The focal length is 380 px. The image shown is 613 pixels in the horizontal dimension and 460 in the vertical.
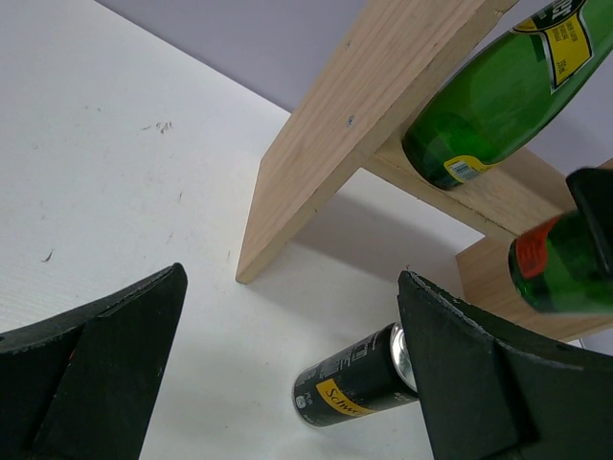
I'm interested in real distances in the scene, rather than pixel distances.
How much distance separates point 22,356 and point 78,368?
18 mm

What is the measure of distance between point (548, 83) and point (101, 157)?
39.1 centimetres

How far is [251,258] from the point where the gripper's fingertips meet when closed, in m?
0.226

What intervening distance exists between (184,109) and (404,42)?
0.331 metres

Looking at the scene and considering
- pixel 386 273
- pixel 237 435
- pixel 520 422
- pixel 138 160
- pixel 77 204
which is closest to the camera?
pixel 520 422

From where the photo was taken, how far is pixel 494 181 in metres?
0.351

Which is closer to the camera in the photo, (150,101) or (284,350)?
(284,350)

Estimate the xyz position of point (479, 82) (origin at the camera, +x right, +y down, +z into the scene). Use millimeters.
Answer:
(109, -94, 233)

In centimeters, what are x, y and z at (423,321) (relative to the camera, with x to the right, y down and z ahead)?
(3.7, 2.8, 11.6)

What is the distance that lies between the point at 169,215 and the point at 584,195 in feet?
1.153

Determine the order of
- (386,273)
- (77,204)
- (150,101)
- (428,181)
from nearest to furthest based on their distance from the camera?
(428,181) < (77,204) < (150,101) < (386,273)

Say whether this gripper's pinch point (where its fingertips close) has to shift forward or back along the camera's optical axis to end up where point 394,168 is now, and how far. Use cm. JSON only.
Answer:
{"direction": "forward", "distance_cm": 11.6}

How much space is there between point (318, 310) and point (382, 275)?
0.133m

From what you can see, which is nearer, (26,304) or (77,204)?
(26,304)

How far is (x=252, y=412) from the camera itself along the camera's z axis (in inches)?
13.12

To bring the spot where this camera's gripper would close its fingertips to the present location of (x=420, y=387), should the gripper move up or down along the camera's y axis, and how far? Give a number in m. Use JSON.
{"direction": "down", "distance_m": 0.032}

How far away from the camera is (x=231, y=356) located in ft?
1.146

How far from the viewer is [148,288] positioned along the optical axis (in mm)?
117

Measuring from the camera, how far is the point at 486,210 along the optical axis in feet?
1.006

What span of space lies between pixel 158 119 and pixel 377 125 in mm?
320

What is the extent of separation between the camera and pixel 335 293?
46.1cm

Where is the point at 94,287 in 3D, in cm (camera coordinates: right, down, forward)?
(-17.9, 4.7, 31.7)

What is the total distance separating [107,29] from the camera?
494 millimetres

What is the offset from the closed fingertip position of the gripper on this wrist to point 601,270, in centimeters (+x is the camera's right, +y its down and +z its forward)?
(15.2, 0.1, 3.3)

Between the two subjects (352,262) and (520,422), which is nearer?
(520,422)

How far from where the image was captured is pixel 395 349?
0.264m

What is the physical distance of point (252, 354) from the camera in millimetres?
362
